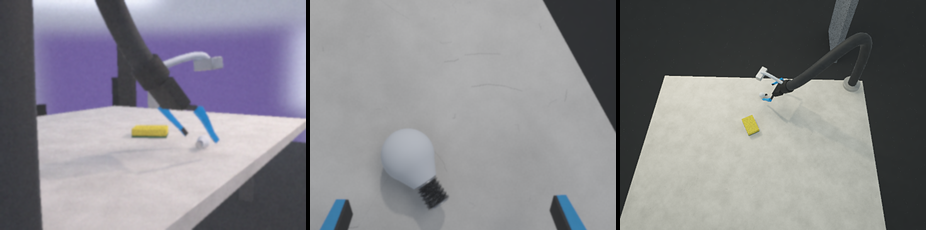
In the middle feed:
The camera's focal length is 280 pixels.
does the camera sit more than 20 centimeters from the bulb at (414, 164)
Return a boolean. False
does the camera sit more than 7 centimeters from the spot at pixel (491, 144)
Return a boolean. True
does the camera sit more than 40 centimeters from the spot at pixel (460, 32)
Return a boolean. False
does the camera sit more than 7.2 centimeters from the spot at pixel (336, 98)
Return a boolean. True
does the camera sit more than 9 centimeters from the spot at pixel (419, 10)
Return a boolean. True
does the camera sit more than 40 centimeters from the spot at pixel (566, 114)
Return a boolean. False
